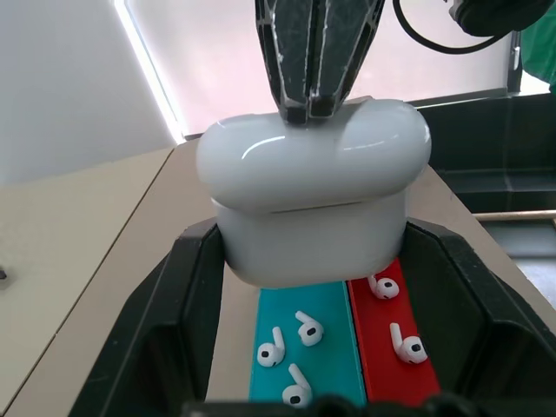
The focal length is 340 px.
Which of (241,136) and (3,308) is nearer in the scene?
(241,136)

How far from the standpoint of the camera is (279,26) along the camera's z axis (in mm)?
69

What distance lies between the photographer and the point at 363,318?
230mm

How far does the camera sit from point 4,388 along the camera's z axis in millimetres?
260

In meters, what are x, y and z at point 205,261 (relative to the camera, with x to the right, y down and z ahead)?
(-0.017, 0.011, 0.079)

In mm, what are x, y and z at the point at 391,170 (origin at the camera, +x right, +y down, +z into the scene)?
(23, -8, 70)

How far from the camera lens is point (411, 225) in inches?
3.58

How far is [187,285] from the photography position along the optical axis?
68 millimetres

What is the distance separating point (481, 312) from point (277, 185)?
1.77 inches

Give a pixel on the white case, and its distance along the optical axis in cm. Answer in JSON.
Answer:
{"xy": [313, 192], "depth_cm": 7.4}

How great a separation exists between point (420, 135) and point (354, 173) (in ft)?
0.050

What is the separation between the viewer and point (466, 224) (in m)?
0.291

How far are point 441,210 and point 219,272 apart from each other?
0.915ft

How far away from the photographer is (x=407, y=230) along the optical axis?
9.2 centimetres

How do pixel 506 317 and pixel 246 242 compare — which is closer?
pixel 506 317

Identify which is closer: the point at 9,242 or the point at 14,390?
the point at 14,390

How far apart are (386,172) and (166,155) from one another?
2.053 feet

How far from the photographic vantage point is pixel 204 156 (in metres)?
0.073
